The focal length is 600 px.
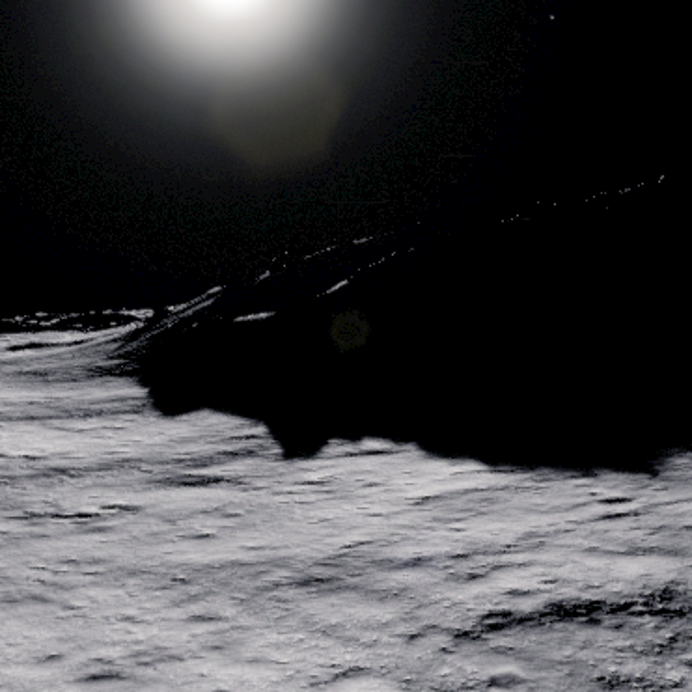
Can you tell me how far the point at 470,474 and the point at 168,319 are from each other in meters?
65.5

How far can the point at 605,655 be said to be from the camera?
26.5 feet

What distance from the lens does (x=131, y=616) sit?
1055 cm

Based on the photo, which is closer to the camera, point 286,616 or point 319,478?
point 286,616

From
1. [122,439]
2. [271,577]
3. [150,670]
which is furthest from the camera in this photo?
[122,439]

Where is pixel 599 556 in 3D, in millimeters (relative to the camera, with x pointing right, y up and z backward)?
(5104, -4303, -11238)

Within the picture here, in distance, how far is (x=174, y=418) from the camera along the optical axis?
33.1 m

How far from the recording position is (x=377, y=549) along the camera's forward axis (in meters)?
12.7

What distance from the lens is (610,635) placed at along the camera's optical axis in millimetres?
8560

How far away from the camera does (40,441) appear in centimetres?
2790

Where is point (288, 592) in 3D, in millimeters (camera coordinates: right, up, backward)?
(-1125, -4873, -11131)

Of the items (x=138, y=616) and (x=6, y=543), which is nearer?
(x=138, y=616)

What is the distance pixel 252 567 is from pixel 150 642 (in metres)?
3.08

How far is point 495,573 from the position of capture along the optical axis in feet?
36.3

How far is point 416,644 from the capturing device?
29.3 feet

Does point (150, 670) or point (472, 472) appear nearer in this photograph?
point (150, 670)

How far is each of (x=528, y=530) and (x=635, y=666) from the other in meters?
5.23

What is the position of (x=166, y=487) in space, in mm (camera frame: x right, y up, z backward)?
(-5750, -4747, -19137)

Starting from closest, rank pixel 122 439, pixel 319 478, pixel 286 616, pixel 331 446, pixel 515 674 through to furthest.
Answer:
1. pixel 515 674
2. pixel 286 616
3. pixel 319 478
4. pixel 331 446
5. pixel 122 439

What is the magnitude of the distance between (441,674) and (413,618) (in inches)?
65.2

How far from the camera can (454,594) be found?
10.4 m

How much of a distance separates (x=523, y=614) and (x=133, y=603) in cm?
728

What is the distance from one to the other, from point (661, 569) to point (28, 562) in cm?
1345
